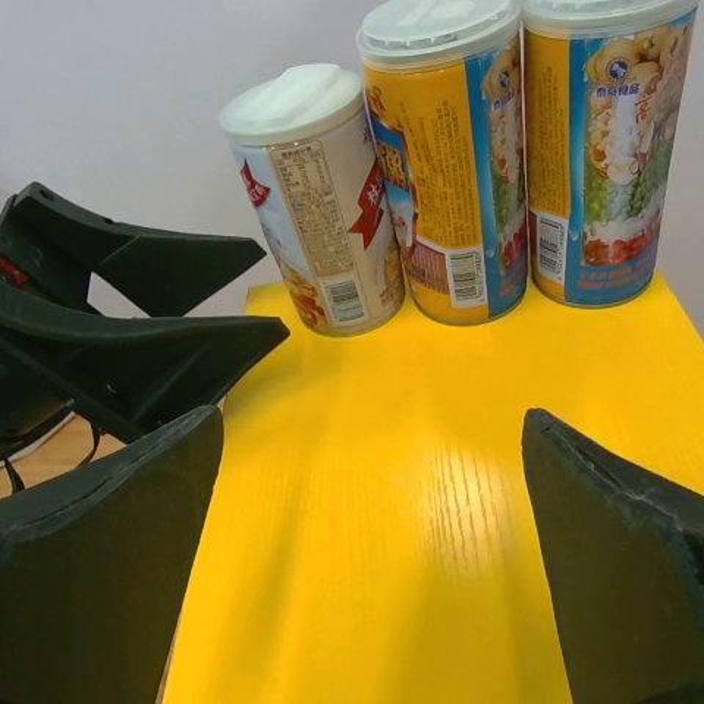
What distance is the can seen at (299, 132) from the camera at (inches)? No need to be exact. 9 in
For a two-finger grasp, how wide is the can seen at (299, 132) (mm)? 62 mm
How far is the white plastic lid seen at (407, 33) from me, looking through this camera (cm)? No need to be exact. 22 cm
